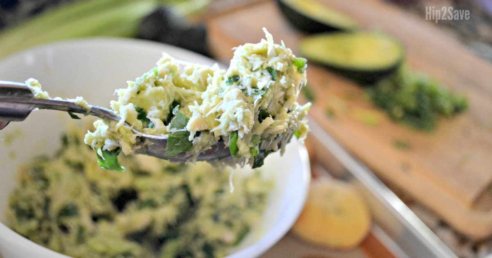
Q: Between the avocado half at x=355, y=54 and the green herb leaf at x=178, y=137, how far is it? In inches, please.
A: about 9.3 inches
Q: closer one? the avocado half at x=355, y=54 / the green herb leaf at x=178, y=137
A: the green herb leaf
Q: What's the overall length of the avocado half at x=355, y=54? In inches, please.
A: about 3.5 inches
Q: Let me know the length of the mashed avocado at x=212, y=105. In inches, please.
A: about 3.9 inches
